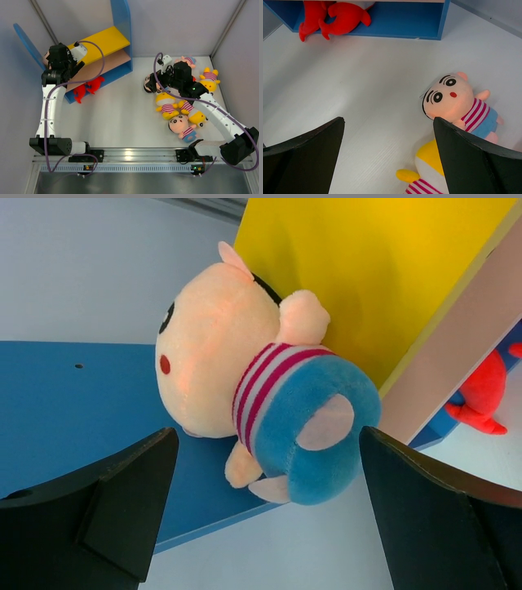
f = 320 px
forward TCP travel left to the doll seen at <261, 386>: 2.4 cm
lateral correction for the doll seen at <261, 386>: 0.3 cm to the left
